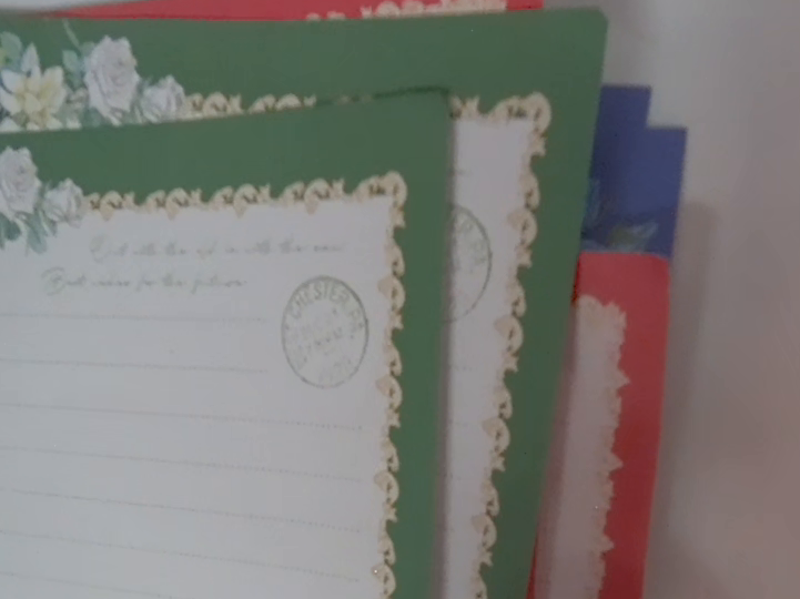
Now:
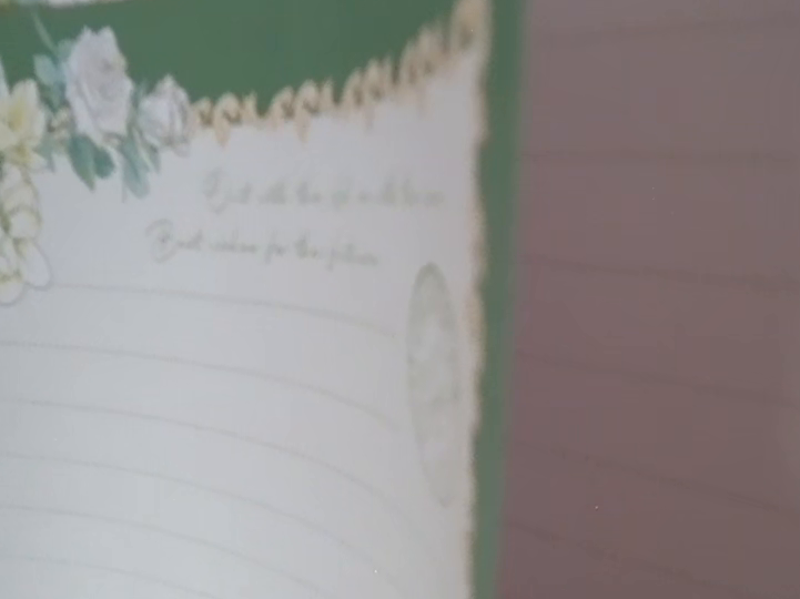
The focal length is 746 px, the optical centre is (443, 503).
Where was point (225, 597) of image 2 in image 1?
[47, 563]
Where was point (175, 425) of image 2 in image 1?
[21, 437]
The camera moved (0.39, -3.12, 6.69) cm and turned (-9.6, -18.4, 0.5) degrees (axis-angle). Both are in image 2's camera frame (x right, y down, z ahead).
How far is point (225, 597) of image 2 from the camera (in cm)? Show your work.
Match in image 1: (47, 563)
Lens distortion: small
With the camera's turn undone = (47, 563) rotated by (9.6, 18.4, -0.5) degrees = (318, 439)
Disparity in y = 439 − 597 = -158 px
Pixels from centre = 439 − 503 = -64 px
Depth = (focal length × move down − pixels from centre × move ahead) / disparity = (746 × (-3.12) − (-64) × 6.69) / (-158) = (-2327.52 − (-428.16)) / (-158) = -1899.36 / (-158) = 12.0 cm
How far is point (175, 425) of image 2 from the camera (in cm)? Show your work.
Match in image 1: (21, 437)
Lens distortion: small
With the camera's turn undone = (21, 437) rotated by (9.6, 18.4, -0.5) degrees = (289, 325)
Disparity in x = 289 − 175 = 114 px
Pixels from centre = 289 − 443 = -154 px
Depth = (focal length × move right − pixels from centre × move ahead) / disparity = (746 × 0.39 − (-154) × 6.69) / 114 = (290.94 − (-1030.26)) / 114 = 1321.2 / 114 = 11.6 cm
